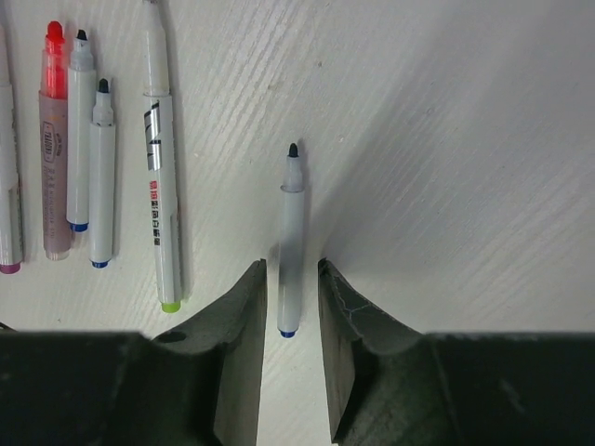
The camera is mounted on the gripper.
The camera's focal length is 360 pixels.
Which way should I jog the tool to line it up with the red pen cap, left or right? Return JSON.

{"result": "left"}

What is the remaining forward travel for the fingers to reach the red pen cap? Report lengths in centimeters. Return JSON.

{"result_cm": 4.6}

